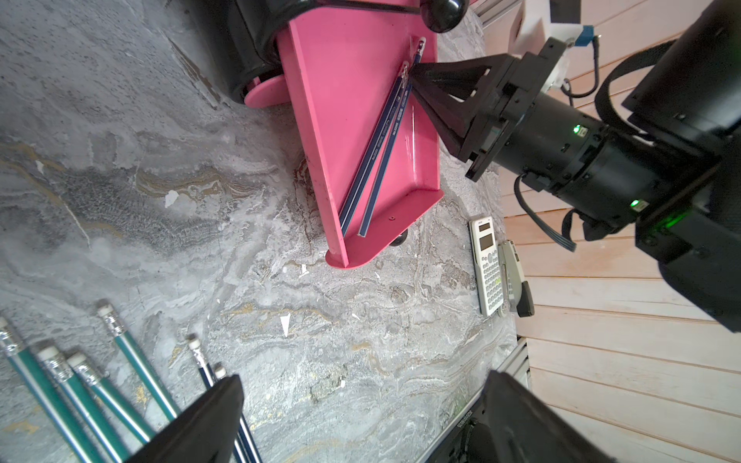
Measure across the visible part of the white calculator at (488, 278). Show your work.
Real size: about 17.0 cm
Endpoints: (481, 218), (493, 312)
Apparent size = sqrt((493 - 481)^2 + (312 - 218)^2) = 95 px
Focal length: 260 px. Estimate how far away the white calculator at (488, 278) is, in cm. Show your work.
Depth = focal length * real size / apparent size = 260 * 17.0 / 95 = 46.5 cm
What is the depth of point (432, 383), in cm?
37.4
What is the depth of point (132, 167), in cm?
17.4
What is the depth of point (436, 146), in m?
0.29
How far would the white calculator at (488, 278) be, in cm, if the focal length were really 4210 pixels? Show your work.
Depth = focal length * real size / apparent size = 4210 * 17.0 / 95 = 753.4 cm
